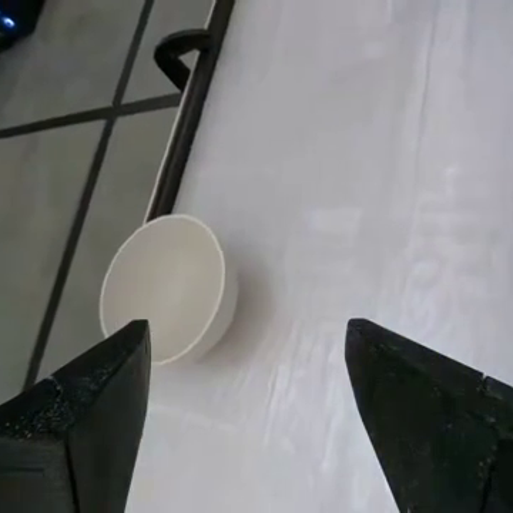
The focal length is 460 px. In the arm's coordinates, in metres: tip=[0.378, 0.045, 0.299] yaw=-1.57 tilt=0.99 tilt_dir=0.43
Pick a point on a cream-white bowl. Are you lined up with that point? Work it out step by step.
Cream-white bowl: at (167, 292)
Spot straight below the gripper: (447, 462)
Gap right in the picture ≈ -0.230 m
Gap up in the picture ≈ 0.178 m
Picture right, in the arm's axes = (cos(yaw), sin(yaw)) = (cos(-1.57), sin(-1.57)) = (0.001, -1.000)
Picture up, in the arm's axes = (-sin(yaw), cos(yaw)) = (1.000, 0.001)
Move = gap right * picture right + gap up * picture up = -0.230 * (0.001, -1.000) + 0.178 * (1.000, 0.001) = (0.178, 0.230) m
Goal = tip + move = (0.378, 0.045) + (0.178, 0.230) = (0.556, 0.275) m
Length of the move = sqrt(0.178^2 + 0.230^2) = 0.291 m
Lined up (within 0.02 m)? 0.291 >= 0.02, so no
